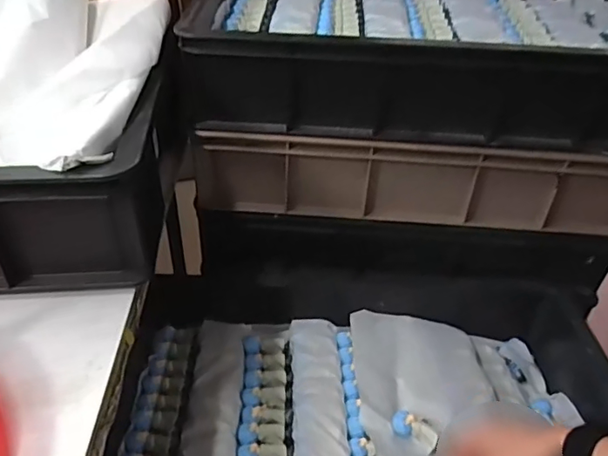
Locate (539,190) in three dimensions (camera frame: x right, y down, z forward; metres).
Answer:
(0.297, -0.046, 0.684)

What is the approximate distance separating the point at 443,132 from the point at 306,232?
22.5 centimetres

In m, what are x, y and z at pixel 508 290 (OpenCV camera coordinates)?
(0.291, 0.091, 0.762)

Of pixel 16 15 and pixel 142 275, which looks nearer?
pixel 142 275

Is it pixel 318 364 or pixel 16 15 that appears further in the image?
pixel 318 364

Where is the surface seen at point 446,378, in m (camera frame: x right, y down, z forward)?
(0.181, 0.193, 0.672)

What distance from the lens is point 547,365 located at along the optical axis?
2.476ft

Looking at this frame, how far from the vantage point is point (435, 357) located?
2.273 ft

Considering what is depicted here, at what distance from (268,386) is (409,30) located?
1.657ft

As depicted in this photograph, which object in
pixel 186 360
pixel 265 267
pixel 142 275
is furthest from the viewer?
pixel 265 267

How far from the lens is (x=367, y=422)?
0.603 metres

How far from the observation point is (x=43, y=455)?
34.7 centimetres

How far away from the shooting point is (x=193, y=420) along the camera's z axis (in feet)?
1.984

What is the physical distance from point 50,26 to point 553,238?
671 mm

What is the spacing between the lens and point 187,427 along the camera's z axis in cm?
60.0

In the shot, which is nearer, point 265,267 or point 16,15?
point 16,15

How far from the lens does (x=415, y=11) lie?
0.817m

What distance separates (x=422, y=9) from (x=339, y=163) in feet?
1.014

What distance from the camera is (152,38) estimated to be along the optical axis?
1.998 feet

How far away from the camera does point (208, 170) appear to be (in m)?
0.692

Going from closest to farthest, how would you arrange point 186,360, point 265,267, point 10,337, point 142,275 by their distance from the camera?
point 10,337
point 142,275
point 186,360
point 265,267

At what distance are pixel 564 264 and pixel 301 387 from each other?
40.0 cm

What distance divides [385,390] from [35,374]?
40.4 cm
